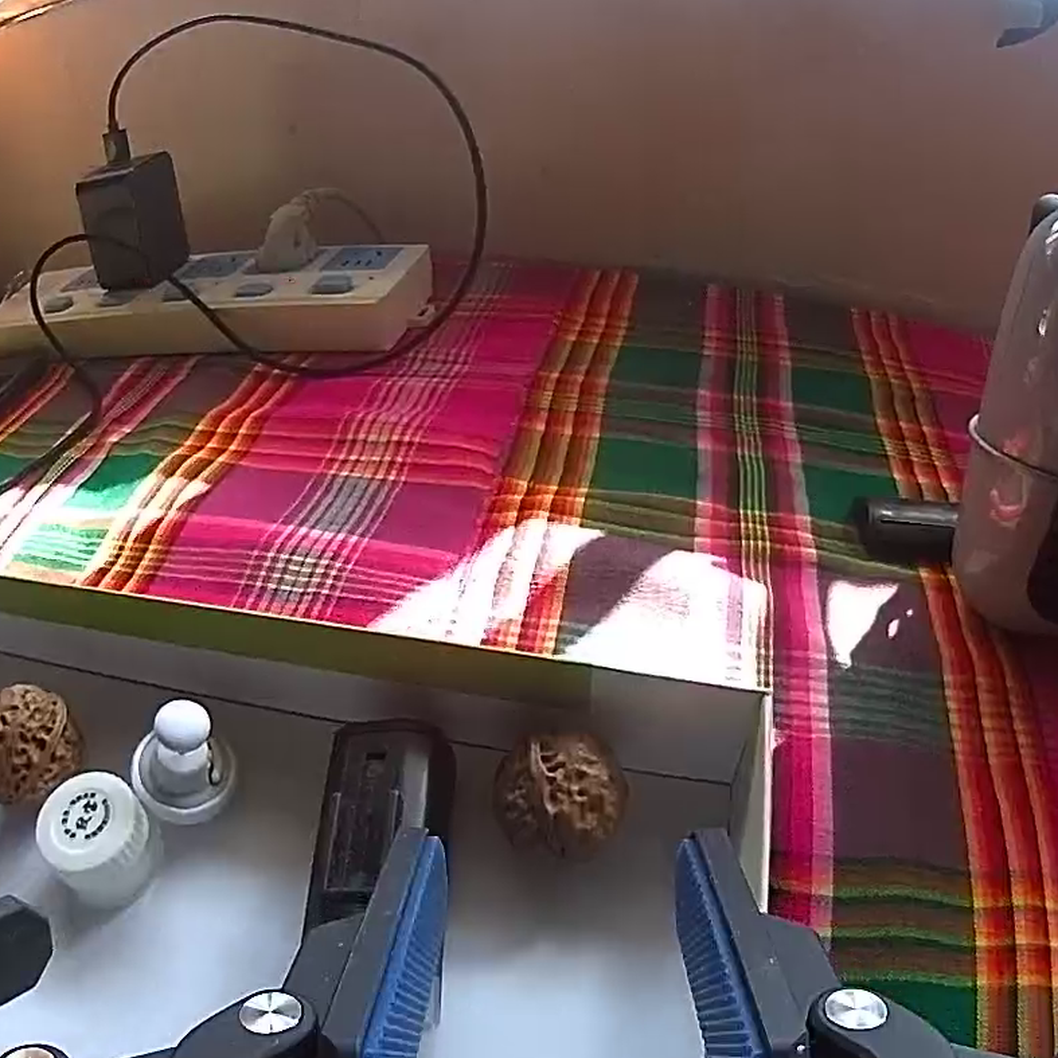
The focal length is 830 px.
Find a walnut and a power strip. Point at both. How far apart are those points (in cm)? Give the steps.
Walnut: pixel (561, 785), depth ≈ 16.4 cm
Power strip: pixel (352, 300), depth ≈ 32.9 cm
Gap across the image ≈ 19.8 cm
Depth gap = 32.9 - 16.4 = 16.5 cm
Distance = sqrt(gap across the image^2 + depth gap^2) = sqrt(19.8^2 + 16.5^2) = 25.8 cm
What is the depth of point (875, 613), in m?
0.23
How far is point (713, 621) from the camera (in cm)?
23.0
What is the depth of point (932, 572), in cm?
25.0
